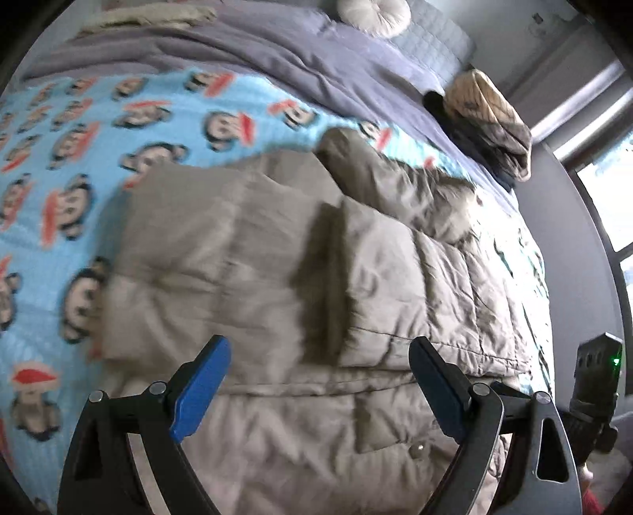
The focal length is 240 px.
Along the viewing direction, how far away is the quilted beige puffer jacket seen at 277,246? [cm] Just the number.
19.4

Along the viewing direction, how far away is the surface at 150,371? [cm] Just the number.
12.3

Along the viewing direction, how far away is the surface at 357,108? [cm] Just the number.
38.1

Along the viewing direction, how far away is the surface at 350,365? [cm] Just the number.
17.5

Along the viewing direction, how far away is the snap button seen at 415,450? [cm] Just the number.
16.6

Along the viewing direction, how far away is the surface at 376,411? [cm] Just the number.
17.3

